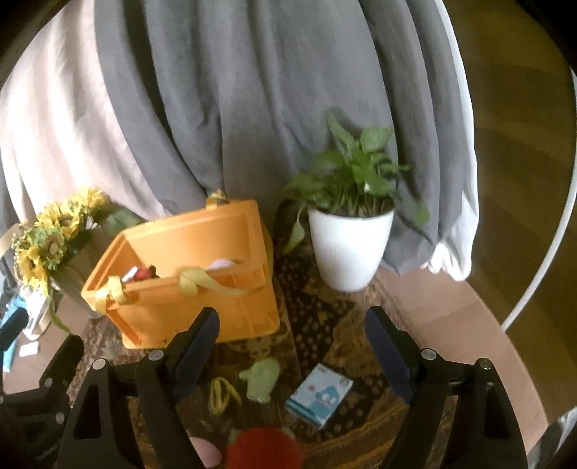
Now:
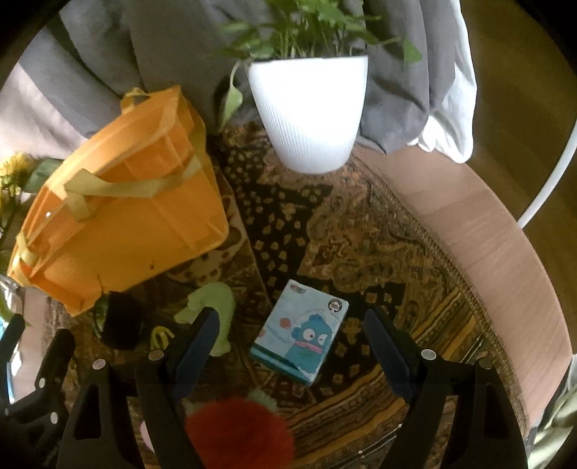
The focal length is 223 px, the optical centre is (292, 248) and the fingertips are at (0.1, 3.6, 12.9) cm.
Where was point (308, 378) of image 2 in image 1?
[320, 422]
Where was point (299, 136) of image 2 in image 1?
[338, 265]
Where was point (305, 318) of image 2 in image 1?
[324, 387]
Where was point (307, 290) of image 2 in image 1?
[328, 371]
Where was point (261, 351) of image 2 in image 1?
[293, 403]
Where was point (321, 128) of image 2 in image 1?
[354, 262]
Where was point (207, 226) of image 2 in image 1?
[265, 318]
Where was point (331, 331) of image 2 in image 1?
[339, 397]
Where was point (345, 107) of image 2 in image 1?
[371, 248]
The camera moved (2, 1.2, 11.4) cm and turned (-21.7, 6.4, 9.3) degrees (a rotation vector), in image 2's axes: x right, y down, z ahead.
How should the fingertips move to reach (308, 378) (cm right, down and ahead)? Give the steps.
Same point in image 1: (320, 422)
Lens distortion: too large to triangulate
Depth by eye ~ 13.8 cm
Right of the camera ~ 1.2 cm
Down from the camera ~ 9.2 cm
Offset = (right, down, depth) - fingertips = (1.2, 9.2, 13.8) - (0.1, 3.6, 12.9) = (1.1, 5.6, 0.9) cm
Between the fingers? no
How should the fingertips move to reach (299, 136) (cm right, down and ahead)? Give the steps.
Same point in image 1: (338, 265)
Lens distortion: too large to triangulate
Depth by eye ~ 23.1 cm
Right of the camera ~ 0.9 cm
Down from the camera ~ -12.6 cm
Offset = (right, down, depth) - fingertips = (0.9, -12.6, 23.1) - (0.1, 3.6, 12.9) = (0.8, -16.2, 10.2) cm
Between the fingers? no
